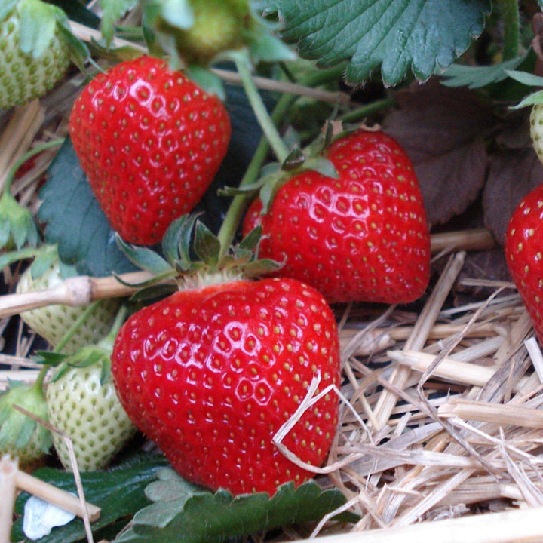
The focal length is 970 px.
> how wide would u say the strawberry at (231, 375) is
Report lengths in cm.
around 3.8 centimetres
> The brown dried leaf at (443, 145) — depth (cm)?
around 20.3 centimetres
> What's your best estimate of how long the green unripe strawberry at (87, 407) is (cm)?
around 2.3 centimetres
